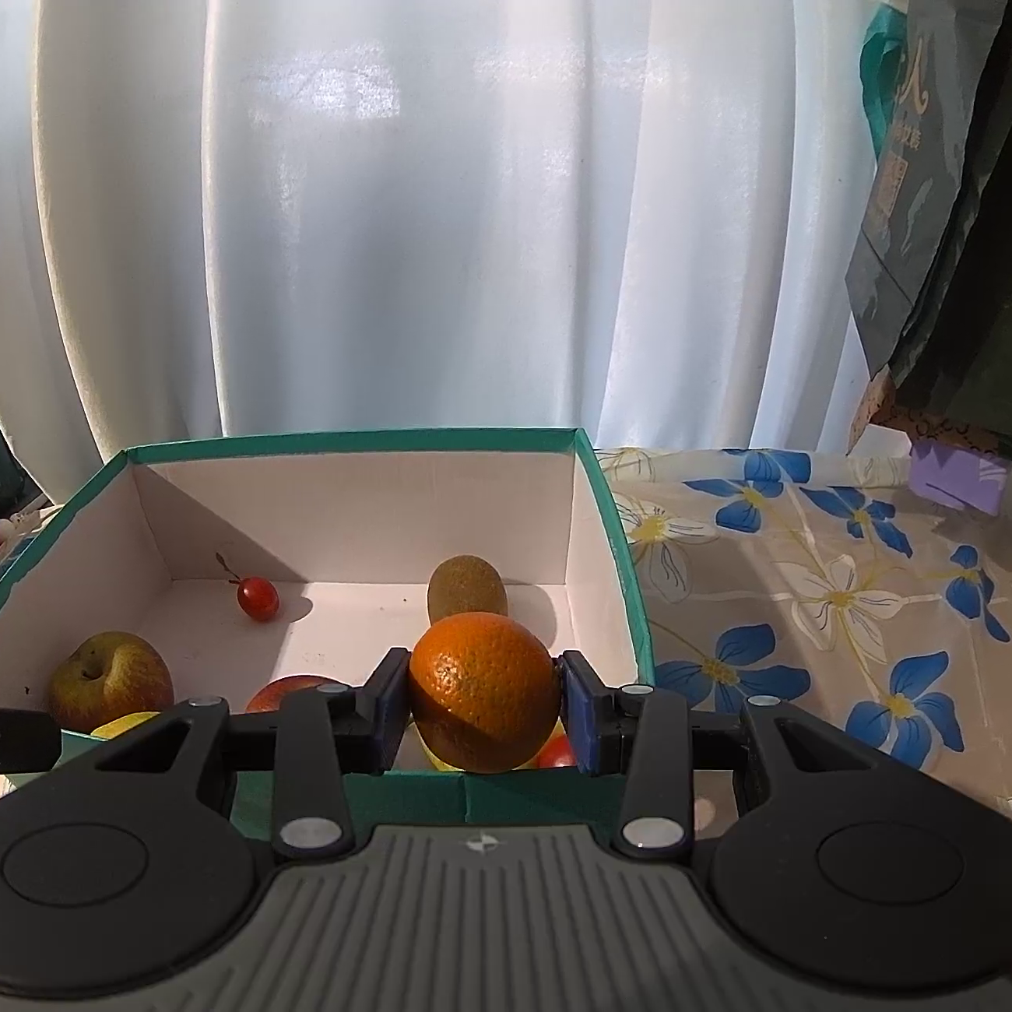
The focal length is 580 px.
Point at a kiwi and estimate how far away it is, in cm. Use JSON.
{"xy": [469, 588], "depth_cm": 31.0}
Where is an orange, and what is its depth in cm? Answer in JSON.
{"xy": [482, 690], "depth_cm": 11.6}
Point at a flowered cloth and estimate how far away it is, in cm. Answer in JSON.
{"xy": [827, 623], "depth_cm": 32.1}
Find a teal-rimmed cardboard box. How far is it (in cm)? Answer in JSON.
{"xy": [352, 444], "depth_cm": 31.4}
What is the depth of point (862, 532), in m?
0.40
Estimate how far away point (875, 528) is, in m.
0.40
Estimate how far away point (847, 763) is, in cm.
6.5
